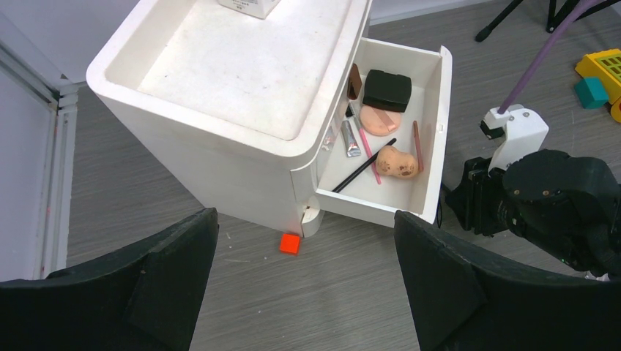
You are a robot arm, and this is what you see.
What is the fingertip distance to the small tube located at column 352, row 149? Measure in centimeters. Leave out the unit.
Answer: 29.3
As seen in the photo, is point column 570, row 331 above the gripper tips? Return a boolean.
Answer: False
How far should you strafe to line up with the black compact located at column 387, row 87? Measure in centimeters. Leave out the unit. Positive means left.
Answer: -11.1
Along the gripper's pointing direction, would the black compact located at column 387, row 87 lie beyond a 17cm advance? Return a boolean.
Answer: True
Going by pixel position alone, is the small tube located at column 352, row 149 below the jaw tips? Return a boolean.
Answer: False
